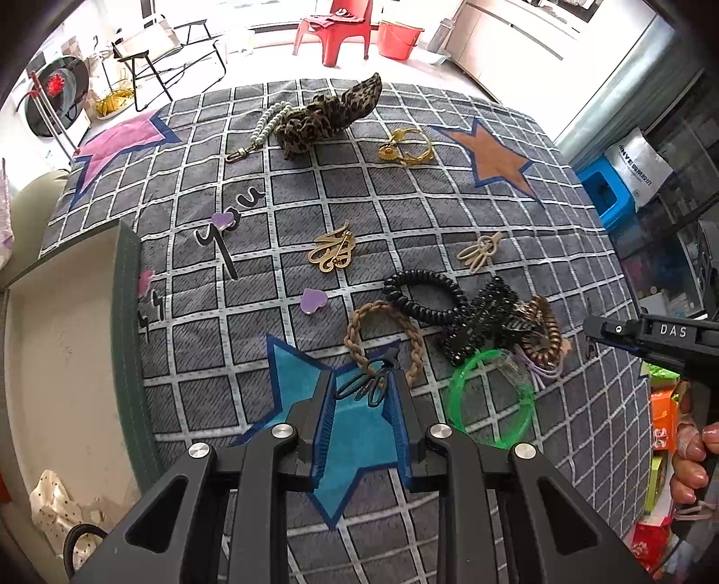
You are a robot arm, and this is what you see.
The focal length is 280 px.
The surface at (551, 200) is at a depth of 28.0 centimeters.
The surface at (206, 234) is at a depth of 18.7 centimeters.
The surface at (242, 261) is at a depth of 18.6 centimeters.
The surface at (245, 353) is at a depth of 16.8 centimeters.
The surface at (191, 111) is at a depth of 23.1 centimeters.
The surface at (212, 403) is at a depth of 15.4 centimeters.
